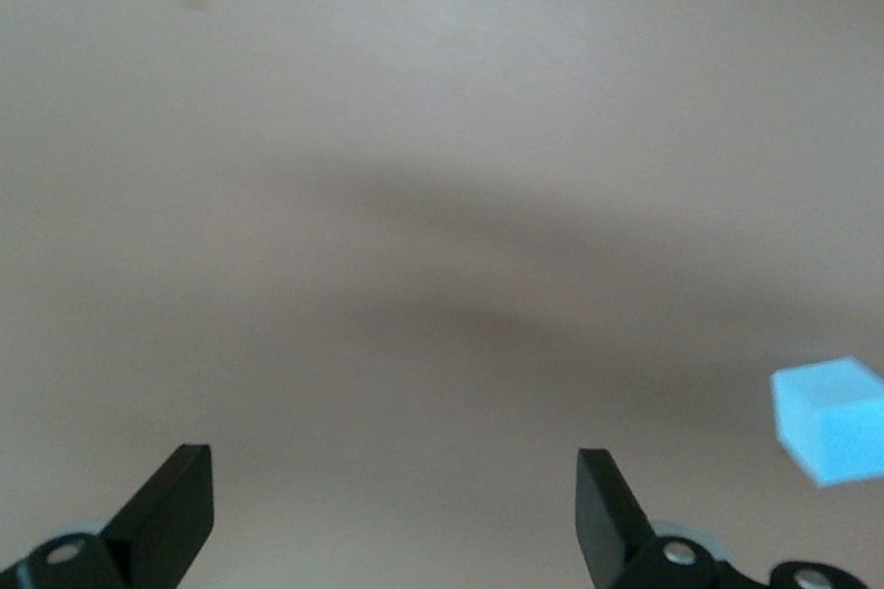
tool tip to the blue block at pixel (836, 409) (mm):
400
